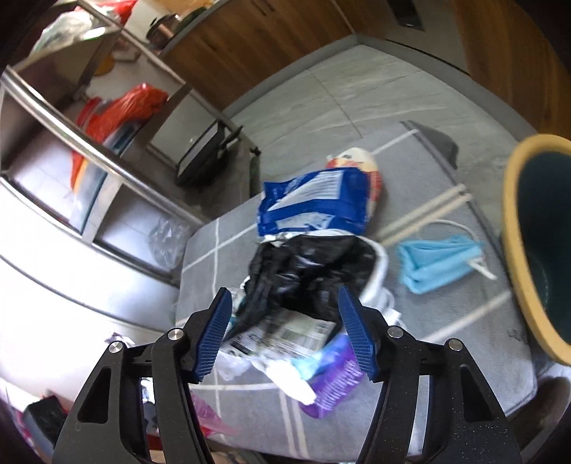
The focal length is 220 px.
For this image, is the spot at (110, 174) less than 60 centimetres away from the camera? True or false?
Answer:
true
Ranking the spot at (253, 412) and the spot at (235, 227) by distance from the camera, which comes out farther?
Answer:
My answer is the spot at (235, 227).
How far is the spot at (110, 305) from me, looking through this camera in centimeters? Round it.
Answer:
The spot at (110, 305) sits about 48 centimetres away.
Which is closer to where the photo was taken from, the spot at (309, 332) or the spot at (269, 206)?
Answer:
The spot at (309, 332), it seems.
